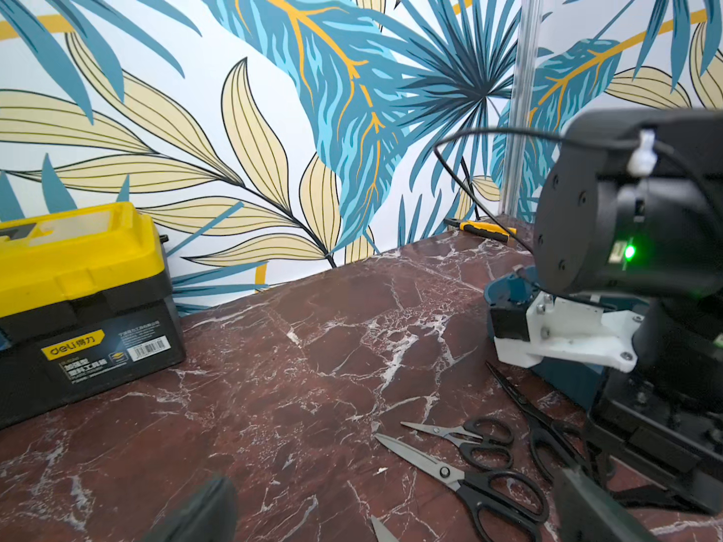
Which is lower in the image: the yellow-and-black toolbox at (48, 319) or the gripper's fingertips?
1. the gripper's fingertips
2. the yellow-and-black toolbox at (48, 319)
1
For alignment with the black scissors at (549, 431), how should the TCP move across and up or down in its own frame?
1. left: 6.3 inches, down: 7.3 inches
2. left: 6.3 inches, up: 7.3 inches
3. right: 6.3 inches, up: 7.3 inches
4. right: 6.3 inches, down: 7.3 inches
4
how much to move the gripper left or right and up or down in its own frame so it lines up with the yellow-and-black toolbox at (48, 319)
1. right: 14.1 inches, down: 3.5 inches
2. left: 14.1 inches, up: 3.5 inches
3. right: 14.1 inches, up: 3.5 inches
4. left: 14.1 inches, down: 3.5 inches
4
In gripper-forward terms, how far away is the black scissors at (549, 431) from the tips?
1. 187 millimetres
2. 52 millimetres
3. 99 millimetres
1
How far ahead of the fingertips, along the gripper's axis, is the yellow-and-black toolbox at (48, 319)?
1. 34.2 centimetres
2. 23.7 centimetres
2
